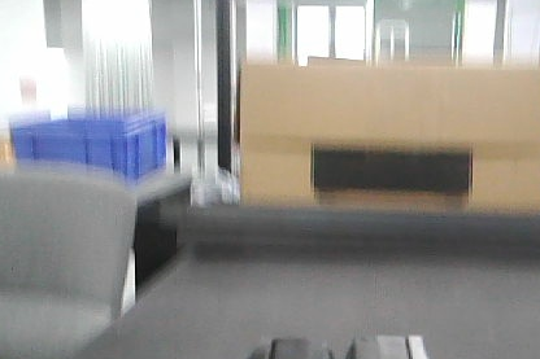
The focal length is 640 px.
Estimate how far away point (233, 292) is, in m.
0.785
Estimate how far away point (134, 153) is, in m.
1.508
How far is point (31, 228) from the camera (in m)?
1.181
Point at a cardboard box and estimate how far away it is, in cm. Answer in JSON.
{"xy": [479, 112], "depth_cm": 92.3}
